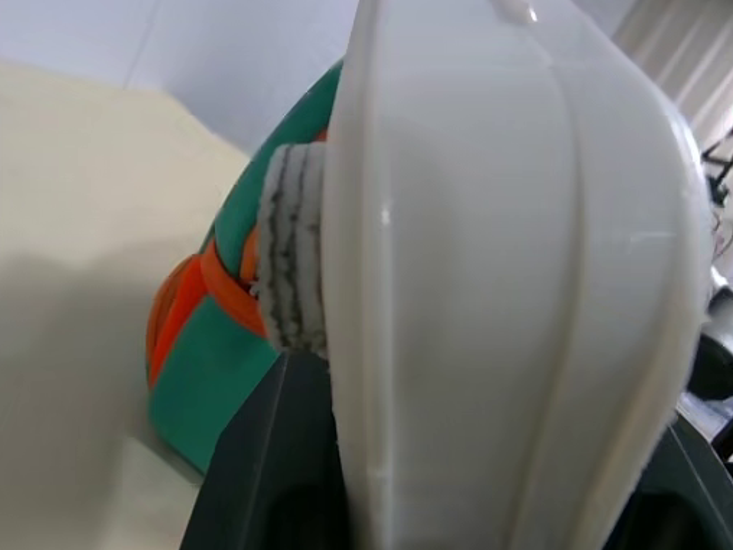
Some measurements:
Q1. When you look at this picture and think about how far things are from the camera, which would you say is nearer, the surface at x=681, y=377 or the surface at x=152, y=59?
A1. the surface at x=681, y=377

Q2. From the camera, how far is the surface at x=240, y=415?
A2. 67mm

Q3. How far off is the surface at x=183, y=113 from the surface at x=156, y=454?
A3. 615mm

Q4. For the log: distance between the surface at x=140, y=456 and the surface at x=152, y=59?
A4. 671mm

